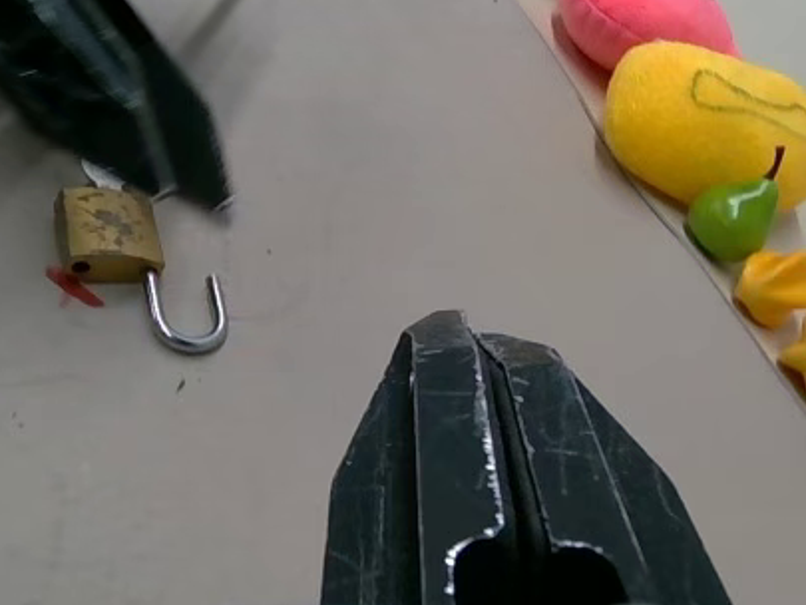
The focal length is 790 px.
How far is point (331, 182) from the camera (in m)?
0.258
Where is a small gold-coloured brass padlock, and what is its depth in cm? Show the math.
Position in the image: (108, 229)
Edges: (56, 235), (158, 235)
Size in pixels = 158 - 56 = 102 px
Physical size ~ 2.5 cm
Depth = focal length * physical size / size in pixels = 790 * 2.5 / 102 = 19.4 cm
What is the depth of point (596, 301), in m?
0.277
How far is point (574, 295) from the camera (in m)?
0.275
